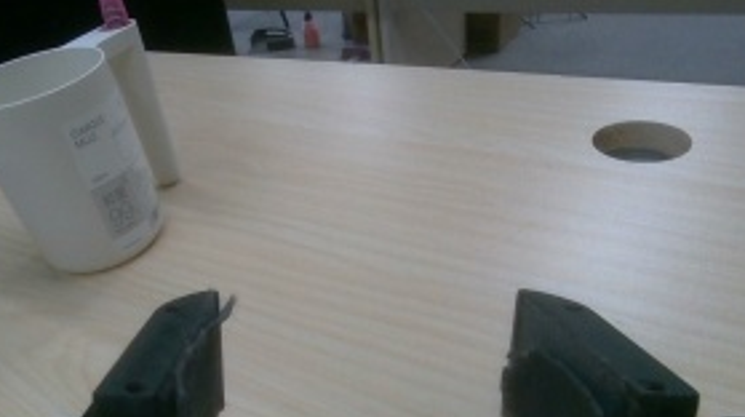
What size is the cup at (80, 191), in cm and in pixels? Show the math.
True span ≈ 11.7 cm
Endpoints: (15, 60), (116, 263)
Span in the image = sqrt((116 - 15)^2 + (263 - 60)^2) = 227 px
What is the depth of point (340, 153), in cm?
37.2
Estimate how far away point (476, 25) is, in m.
2.144
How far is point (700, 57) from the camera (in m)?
1.861
